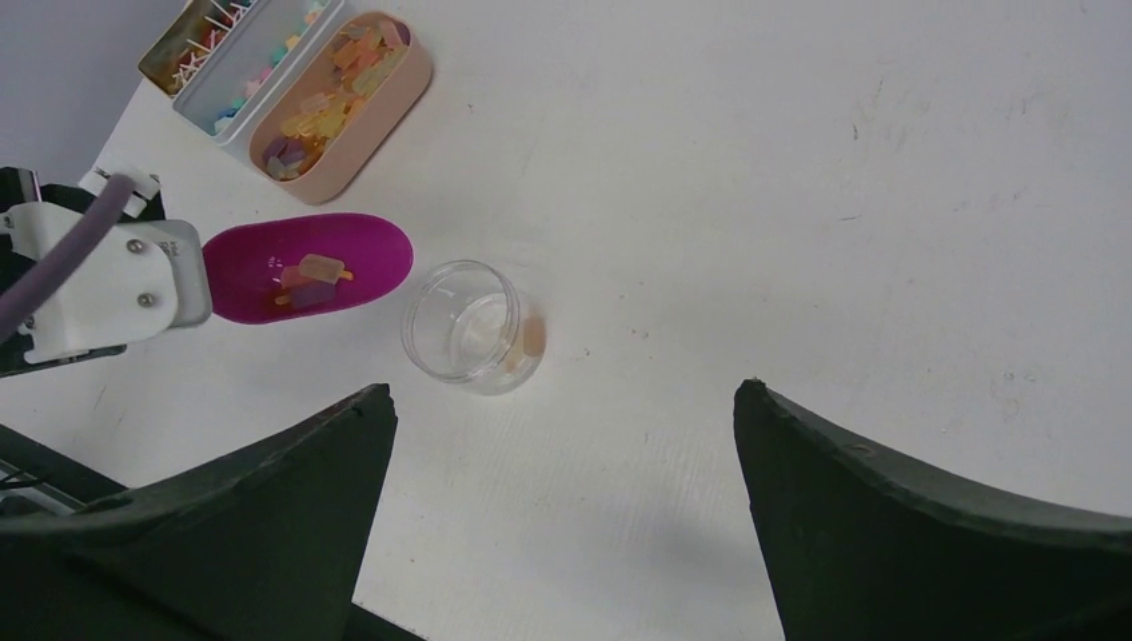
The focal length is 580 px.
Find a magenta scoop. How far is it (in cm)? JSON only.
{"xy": [248, 253], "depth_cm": 34.2}
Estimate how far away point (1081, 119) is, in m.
0.358
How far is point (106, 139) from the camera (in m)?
0.703
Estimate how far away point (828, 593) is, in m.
0.095
